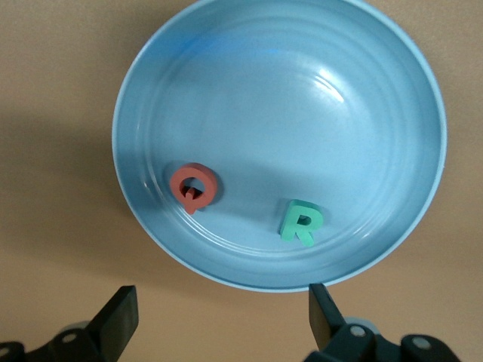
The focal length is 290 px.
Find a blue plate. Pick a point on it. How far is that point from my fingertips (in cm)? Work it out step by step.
Where the fingertips would meet: at (223, 288), depth ≈ 16.4 cm
Blue plate: at (362, 113), depth ≈ 17.7 cm
Forward = object depth - fingertip depth = 17.7 - 16.4 = 1.3 cm
Right of the fingertips ≈ 8.3 cm
Down from the fingertips ≈ -10.2 cm
Straight-line distance = √(forward² + right² + down²) = √(1.3² + 8.3² + (-10.2)²) = 13.2 cm
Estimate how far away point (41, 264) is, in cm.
27.0
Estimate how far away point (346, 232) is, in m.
0.21
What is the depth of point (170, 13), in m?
0.17
